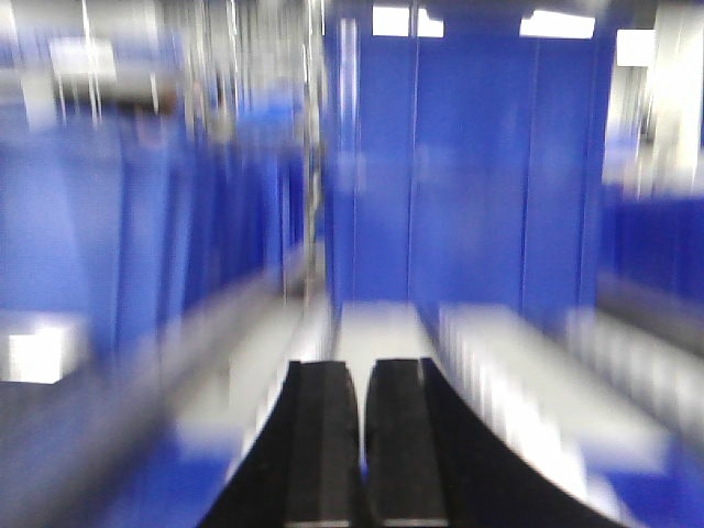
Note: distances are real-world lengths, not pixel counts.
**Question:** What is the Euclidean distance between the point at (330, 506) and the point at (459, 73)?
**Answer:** I get 61.0cm.

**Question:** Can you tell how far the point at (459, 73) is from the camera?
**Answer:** Roughly 62.1cm.

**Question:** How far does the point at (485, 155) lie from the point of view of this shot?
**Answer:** 62.3cm.

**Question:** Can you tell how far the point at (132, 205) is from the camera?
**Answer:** The depth is 42.5cm.

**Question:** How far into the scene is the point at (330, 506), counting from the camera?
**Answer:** Approximately 6.9cm.

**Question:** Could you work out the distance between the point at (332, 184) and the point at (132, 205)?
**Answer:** That's roughly 25.4cm.

